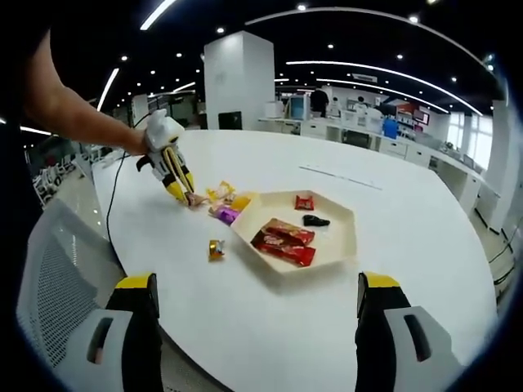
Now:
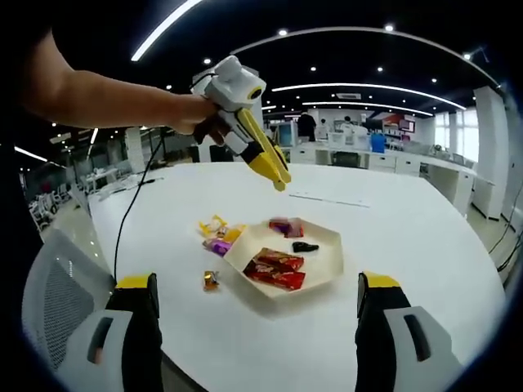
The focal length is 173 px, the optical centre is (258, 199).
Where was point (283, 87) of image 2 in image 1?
[297, 61]
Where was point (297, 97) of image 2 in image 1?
[312, 72]
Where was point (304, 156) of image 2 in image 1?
[315, 131]
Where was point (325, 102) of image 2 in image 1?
[340, 80]
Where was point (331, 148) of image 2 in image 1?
[343, 126]
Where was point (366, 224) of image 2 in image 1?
[377, 206]
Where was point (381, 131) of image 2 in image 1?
[394, 117]
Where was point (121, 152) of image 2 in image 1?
[127, 120]
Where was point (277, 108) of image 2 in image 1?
[290, 81]
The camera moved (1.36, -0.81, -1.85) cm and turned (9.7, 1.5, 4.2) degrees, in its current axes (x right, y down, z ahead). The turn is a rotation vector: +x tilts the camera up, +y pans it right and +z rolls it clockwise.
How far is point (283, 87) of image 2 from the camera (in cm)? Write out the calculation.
In image 1: (297, 61)
Lens distortion: too large to triangulate
Depth: about 449.6 cm
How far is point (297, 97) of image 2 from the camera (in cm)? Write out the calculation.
In image 1: (312, 72)
Lens distortion: too large to triangulate
Depth: about 547.8 cm
